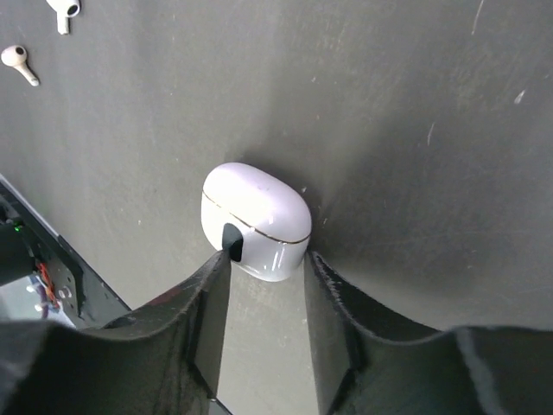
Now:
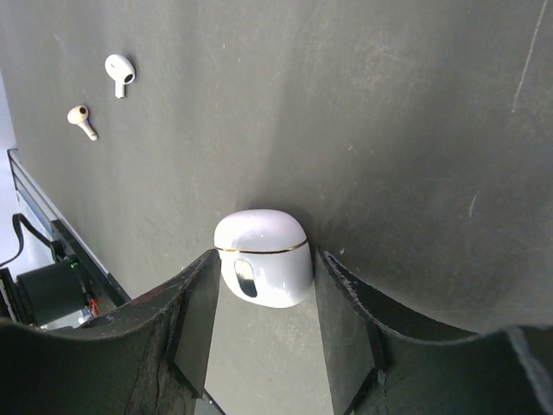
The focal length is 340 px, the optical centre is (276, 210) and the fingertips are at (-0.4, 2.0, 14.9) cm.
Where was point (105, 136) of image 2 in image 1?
[48, 80]
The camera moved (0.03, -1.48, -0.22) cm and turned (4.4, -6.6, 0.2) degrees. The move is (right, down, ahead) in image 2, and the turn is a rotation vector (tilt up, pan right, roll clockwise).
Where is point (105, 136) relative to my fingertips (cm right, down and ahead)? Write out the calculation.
Same point in image 1: (48, 80)
Lens distortion: small
With the camera's turn undone = (48, 80) rotated by (-4.4, 6.6, -0.2) degrees = (105, 117)
Disparity in y = 117 − 136 = -19 px
Pixels from centre = 117 − 210 = -93 px
Depth = (focal length × move down − pixels from centre × move ahead) ÷ disparity = (340 × (-1.48) − (-93) × (-0.22)) ÷ (-19) = (-503.2 − 20.46) ÷ (-19) = -523.66 ÷ (-19) = 27.6 cm
Right of the camera ≈ -14.0 cm
Down from the camera ≈ -6.1 cm
Offset = (right, down, depth) − fingertips = (-14.0, -6.1, 27.6) − (-0.4, 2.0, 14.9) = (-13.6, -8.1, 12.7) cm
Between the fingers? no
